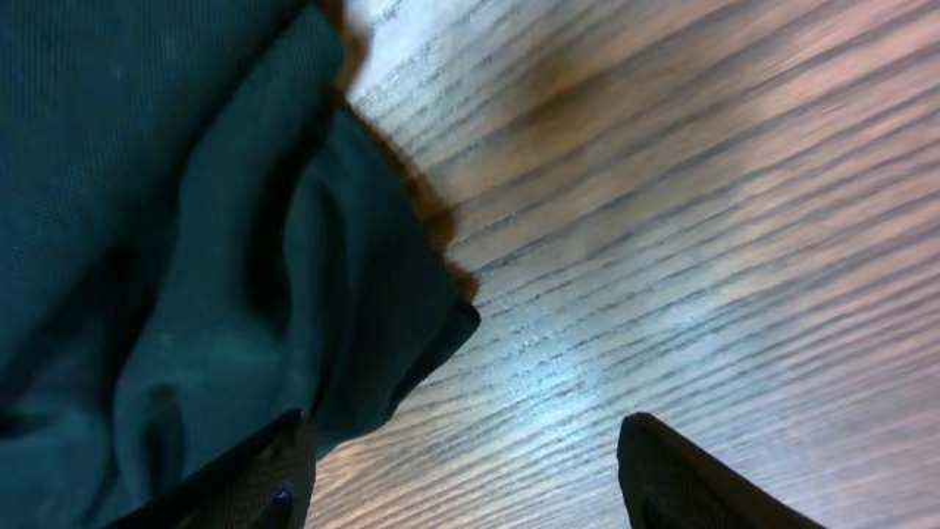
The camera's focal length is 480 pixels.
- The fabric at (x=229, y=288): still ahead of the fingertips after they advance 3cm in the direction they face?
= nope
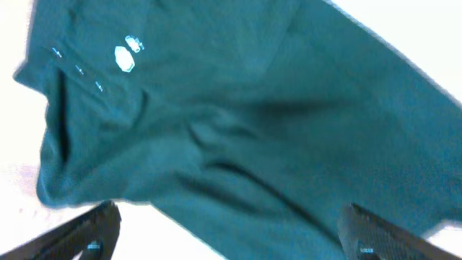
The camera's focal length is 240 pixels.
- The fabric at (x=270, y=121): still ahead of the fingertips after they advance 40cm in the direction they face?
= nope
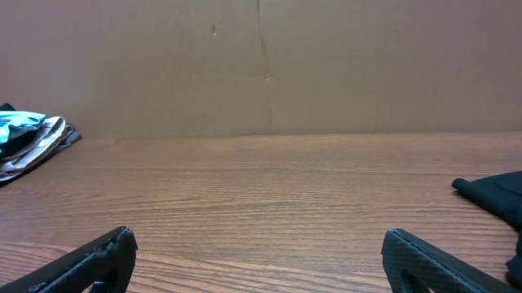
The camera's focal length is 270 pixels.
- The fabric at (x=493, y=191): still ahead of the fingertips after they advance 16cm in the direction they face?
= yep
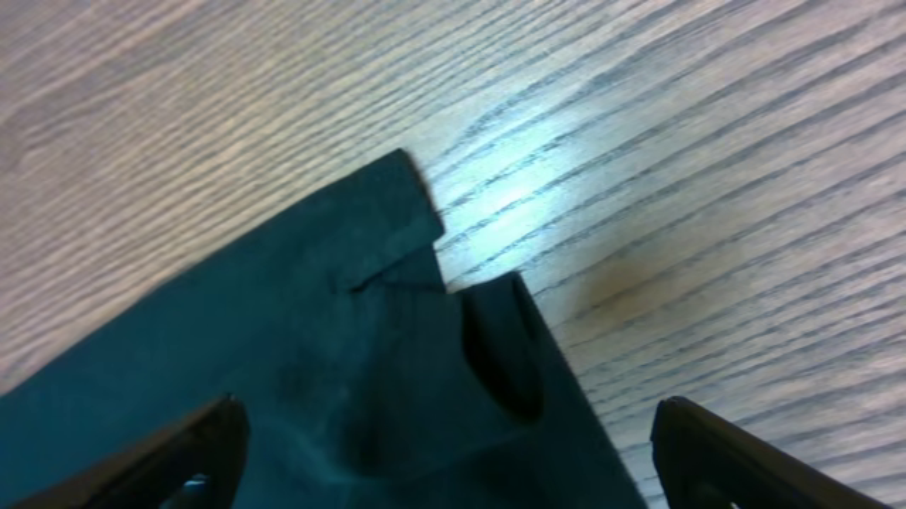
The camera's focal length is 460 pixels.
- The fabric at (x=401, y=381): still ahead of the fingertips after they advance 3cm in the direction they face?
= yep
